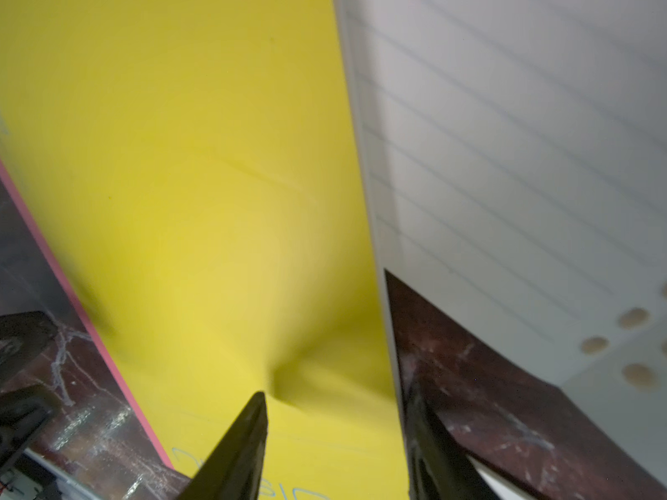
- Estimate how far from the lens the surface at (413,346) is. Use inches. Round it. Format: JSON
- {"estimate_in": 3}
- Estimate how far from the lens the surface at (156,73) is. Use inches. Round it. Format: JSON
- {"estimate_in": 3}
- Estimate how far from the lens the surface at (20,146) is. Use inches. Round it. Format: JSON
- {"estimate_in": 4}
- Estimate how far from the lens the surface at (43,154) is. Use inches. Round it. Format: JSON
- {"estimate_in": 4}
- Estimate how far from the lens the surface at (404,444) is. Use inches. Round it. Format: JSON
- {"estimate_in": 4}
